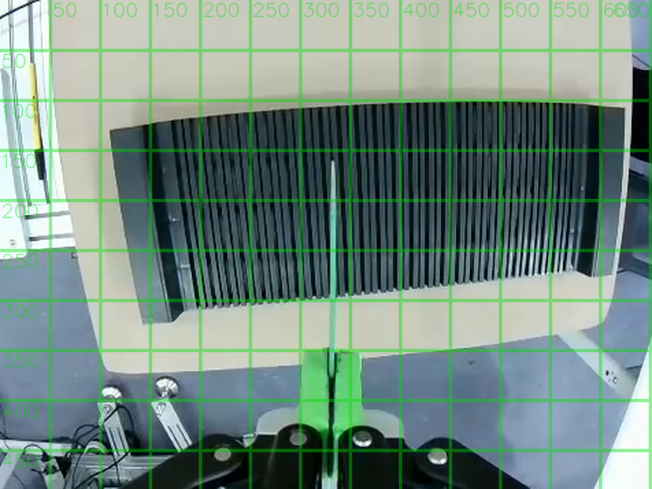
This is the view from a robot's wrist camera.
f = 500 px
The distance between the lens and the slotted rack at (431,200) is 446 mm.
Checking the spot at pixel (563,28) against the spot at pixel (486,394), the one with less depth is the spot at pixel (563,28).
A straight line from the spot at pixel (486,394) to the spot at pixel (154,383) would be 1136 mm long.
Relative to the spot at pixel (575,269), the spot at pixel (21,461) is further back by 1047 mm.
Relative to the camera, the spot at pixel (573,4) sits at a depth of 422 mm.
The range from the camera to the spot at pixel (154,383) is 1496 mm.
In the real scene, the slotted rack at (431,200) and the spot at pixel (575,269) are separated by 188 mm, point to point.
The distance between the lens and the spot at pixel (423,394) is 1581 mm.
